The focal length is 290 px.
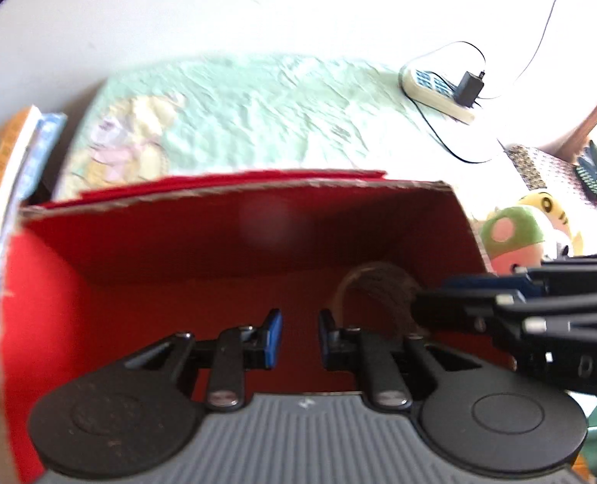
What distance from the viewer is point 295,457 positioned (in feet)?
0.139

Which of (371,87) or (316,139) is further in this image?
(371,87)

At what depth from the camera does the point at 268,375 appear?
21.4 cm

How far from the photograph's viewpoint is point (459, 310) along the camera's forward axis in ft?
0.350

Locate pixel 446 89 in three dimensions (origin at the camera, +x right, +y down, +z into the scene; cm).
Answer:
(29.4, -30.9, 45.8)

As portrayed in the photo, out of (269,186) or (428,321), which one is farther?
(269,186)

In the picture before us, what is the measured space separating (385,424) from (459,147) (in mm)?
498

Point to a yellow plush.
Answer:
(546, 209)

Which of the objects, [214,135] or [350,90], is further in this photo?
[350,90]

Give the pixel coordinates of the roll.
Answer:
(377, 286)

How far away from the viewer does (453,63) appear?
51.5 centimetres

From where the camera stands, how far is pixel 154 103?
34.7cm

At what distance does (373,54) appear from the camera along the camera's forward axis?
488 millimetres

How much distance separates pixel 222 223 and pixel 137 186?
5.5 centimetres

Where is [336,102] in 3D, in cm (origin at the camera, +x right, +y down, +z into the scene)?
(5.8, -22.1, 41.0)

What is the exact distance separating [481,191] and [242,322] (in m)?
0.393

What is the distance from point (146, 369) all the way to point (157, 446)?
1.50 inches

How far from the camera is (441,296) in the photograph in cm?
11.5

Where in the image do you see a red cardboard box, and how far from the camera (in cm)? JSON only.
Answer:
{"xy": [238, 240], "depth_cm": 18.7}

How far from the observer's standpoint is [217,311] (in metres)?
0.232
